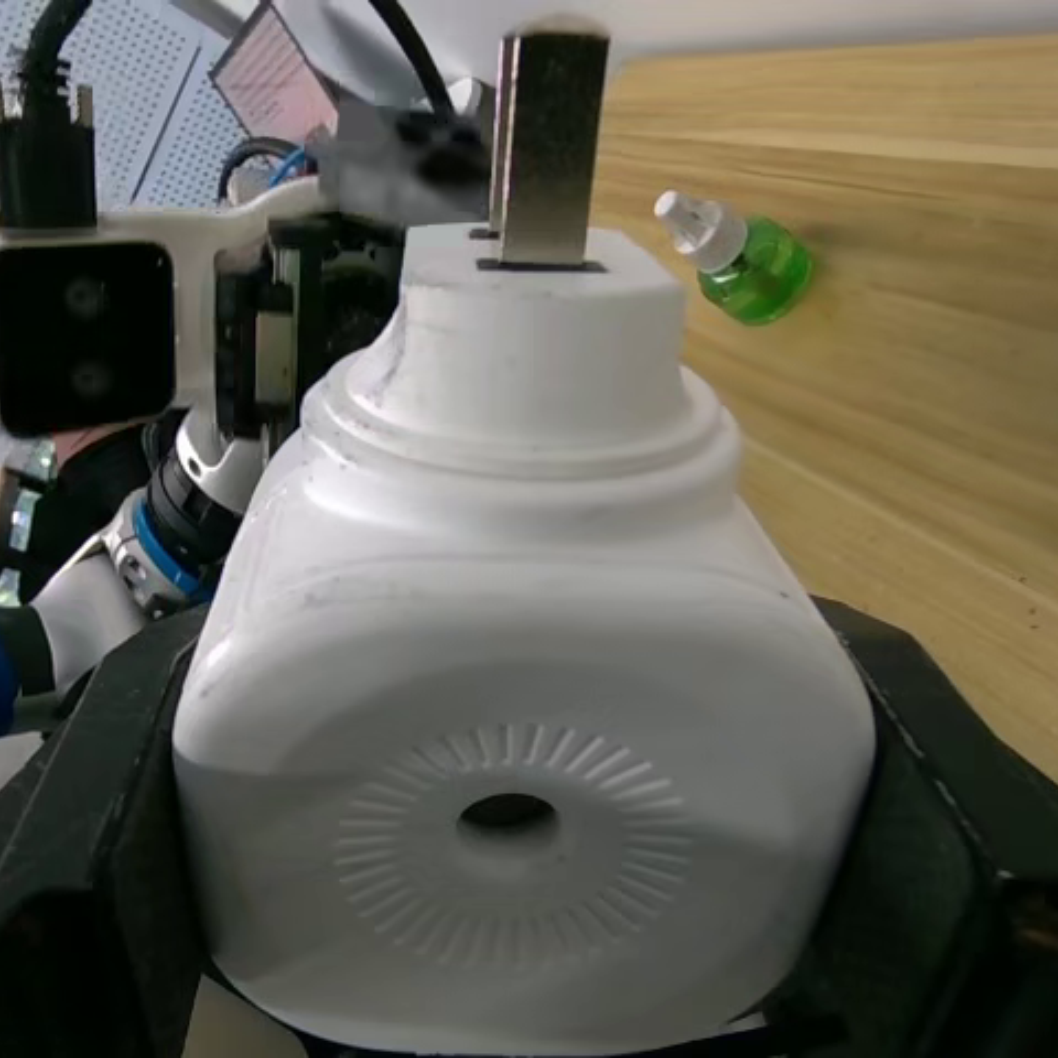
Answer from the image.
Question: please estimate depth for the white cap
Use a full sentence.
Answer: Seen from the camera, the white cap lies at a depth of 15 inches.

